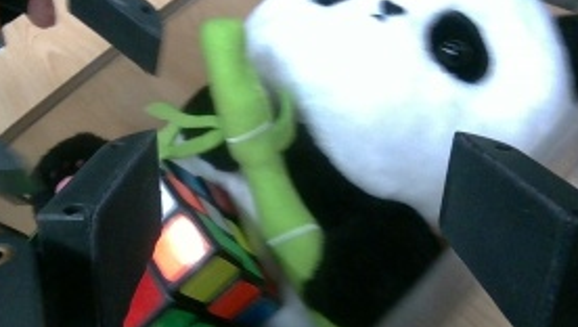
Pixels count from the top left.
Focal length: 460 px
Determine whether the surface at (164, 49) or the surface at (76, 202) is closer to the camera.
The surface at (76, 202)
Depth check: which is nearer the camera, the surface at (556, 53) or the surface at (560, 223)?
The surface at (560, 223)
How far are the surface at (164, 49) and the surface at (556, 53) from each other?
Around 152 mm
